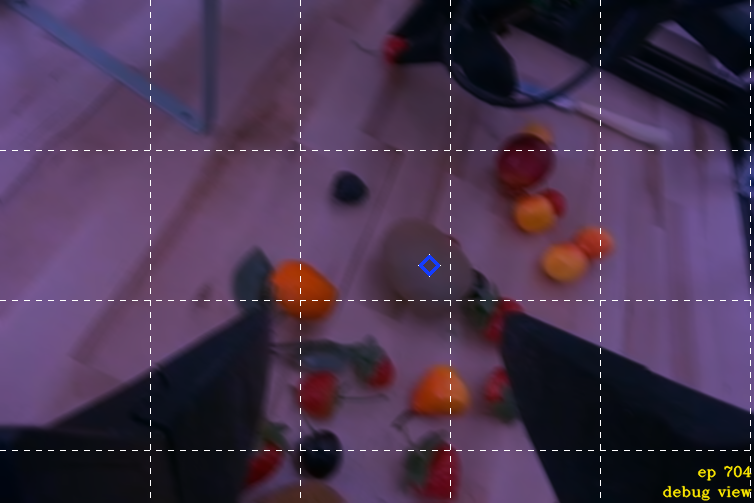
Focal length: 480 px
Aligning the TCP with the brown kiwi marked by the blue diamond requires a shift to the right.
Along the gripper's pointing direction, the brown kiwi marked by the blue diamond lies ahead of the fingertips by 19.9 centimeters.
